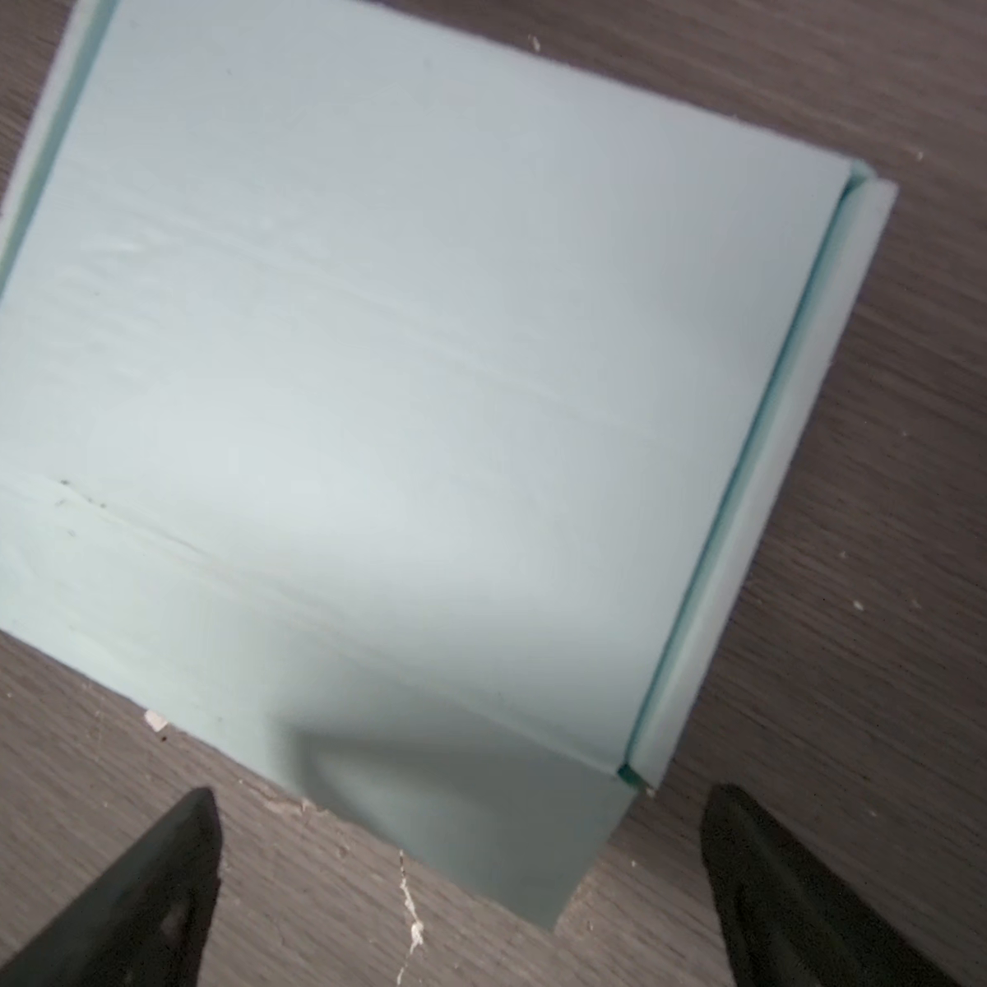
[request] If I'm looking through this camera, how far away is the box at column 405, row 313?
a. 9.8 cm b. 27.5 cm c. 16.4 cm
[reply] a.
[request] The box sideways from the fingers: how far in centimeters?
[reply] 0.9 cm left
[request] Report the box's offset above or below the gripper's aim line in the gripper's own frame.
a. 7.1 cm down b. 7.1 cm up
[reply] b.
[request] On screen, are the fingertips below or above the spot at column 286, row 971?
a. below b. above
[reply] b.
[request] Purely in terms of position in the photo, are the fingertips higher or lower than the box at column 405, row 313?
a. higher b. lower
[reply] b.
